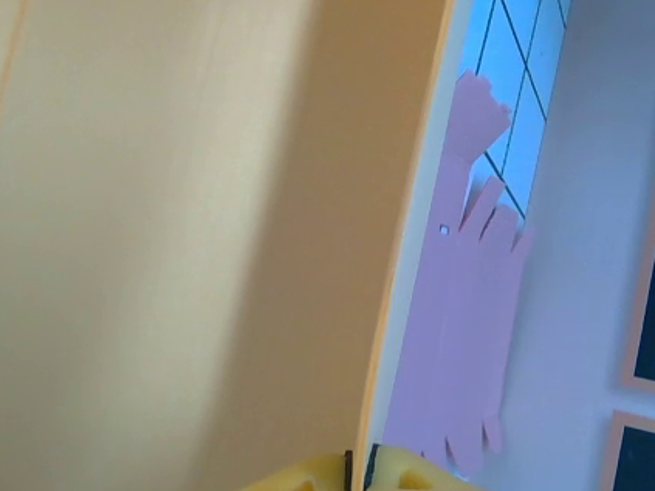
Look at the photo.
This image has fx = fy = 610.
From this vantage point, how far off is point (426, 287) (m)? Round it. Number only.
0.38
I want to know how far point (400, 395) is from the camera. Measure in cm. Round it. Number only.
36
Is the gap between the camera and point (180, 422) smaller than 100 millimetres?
no
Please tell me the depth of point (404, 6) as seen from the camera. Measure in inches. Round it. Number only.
6
